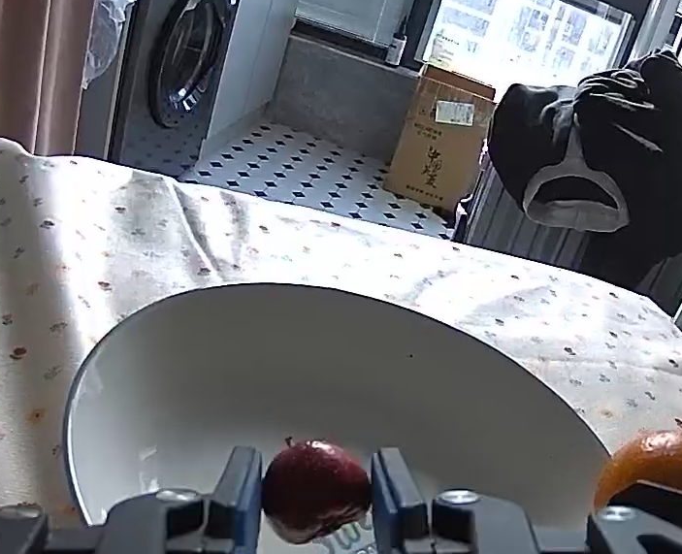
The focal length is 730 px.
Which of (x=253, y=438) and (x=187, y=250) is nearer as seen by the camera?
(x=253, y=438)

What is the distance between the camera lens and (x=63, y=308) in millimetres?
295

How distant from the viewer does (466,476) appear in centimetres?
28.4

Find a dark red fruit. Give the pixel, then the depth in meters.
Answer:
[316,489], 0.128 meters

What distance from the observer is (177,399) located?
0.841 ft

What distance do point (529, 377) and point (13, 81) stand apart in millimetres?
1042

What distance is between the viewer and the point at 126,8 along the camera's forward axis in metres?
1.40

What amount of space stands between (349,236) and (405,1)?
2437 millimetres

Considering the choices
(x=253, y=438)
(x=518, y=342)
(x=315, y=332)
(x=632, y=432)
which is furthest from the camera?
(x=518, y=342)

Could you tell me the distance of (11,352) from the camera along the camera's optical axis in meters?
0.27

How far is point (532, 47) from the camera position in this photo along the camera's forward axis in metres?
2.62

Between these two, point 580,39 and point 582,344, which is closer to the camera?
point 582,344

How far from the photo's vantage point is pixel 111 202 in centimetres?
40.9

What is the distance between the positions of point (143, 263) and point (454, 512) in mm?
291

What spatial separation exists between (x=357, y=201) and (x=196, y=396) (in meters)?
2.10

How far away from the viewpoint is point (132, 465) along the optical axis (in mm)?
219

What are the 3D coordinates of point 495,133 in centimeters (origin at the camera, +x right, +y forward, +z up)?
(26.0, 118.4, 24.2)

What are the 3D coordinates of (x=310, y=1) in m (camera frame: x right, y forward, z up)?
(-0.113, 2.684, 1.078)

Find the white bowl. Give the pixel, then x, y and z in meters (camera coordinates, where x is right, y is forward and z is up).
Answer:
(329, 365), at (-0.005, 0.303, -0.037)
